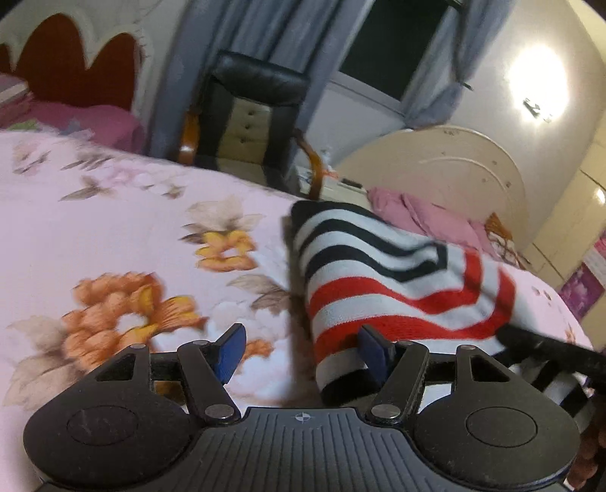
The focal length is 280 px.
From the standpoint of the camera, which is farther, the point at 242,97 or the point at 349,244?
the point at 242,97

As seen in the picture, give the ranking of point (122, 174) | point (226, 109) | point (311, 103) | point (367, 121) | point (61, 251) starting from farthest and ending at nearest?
point (367, 121)
point (311, 103)
point (226, 109)
point (122, 174)
point (61, 251)

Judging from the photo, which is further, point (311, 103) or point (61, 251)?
point (311, 103)

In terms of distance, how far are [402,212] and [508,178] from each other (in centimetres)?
104.3

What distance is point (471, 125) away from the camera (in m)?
1.397

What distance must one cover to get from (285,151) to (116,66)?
1.001m

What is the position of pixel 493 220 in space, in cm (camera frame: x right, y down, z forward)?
(148.5, -31.9, 184.7)

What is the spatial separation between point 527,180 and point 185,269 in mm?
2500

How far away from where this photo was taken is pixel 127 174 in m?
0.247

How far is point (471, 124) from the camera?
54.90 inches

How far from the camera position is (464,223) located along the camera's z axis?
1.695 meters

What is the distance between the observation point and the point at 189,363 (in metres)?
0.082

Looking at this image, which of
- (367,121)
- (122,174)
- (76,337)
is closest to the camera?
(76,337)

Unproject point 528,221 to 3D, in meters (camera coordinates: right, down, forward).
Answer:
(2.022, -0.361, 1.949)

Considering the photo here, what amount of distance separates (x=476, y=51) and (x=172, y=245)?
5.796ft

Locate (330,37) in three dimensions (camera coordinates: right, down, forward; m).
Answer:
(0.121, -1.023, 0.993)

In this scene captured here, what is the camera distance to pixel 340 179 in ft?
5.077

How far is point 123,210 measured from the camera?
0.211 meters

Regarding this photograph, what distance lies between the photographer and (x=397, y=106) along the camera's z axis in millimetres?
1419

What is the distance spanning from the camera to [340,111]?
1375mm

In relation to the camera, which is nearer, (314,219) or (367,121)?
(314,219)

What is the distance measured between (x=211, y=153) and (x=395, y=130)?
3.463 feet

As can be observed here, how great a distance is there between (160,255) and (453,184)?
1.879m
